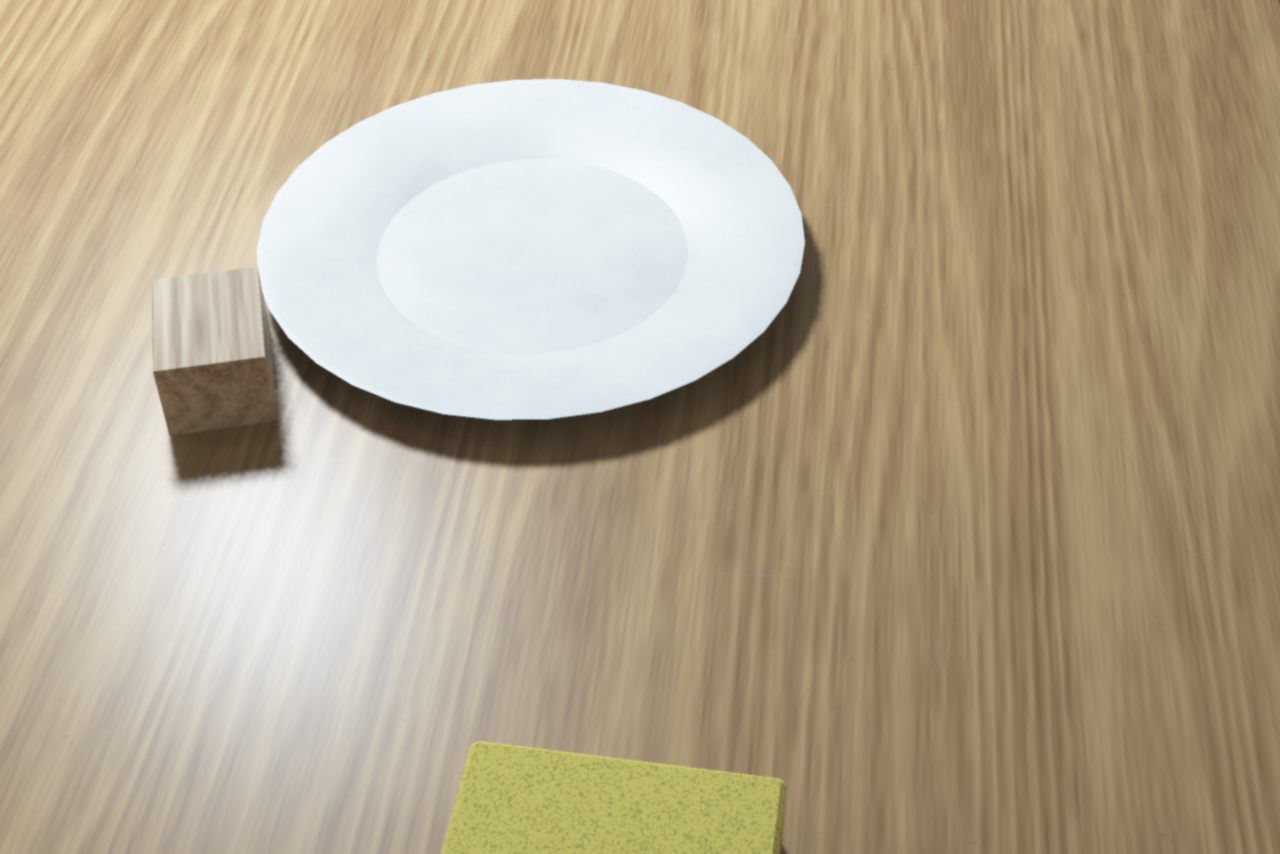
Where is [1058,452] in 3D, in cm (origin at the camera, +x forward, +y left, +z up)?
(77.1, -17.4, -1.1)

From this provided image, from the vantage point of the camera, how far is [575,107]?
932mm

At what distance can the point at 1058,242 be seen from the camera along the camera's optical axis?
2.858 ft

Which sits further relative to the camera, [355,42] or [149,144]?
[355,42]

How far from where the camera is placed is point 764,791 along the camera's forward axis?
60.7 cm

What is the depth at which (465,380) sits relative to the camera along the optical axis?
0.788 metres

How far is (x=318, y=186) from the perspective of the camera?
0.885 meters

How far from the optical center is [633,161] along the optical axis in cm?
90.9

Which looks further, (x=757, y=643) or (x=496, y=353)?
(x=496, y=353)

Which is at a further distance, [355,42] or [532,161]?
[355,42]

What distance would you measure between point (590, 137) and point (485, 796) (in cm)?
41.1

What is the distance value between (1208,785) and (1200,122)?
1.351 ft

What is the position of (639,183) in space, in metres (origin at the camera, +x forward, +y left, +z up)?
(0.900, 0.000, 0.118)

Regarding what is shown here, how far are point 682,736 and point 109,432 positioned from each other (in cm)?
28.8

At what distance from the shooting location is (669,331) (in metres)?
0.813

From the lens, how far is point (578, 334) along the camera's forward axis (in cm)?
82.0

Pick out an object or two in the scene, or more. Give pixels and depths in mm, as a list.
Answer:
- plate [530, 249]: 864 mm

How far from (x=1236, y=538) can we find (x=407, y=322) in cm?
36.4
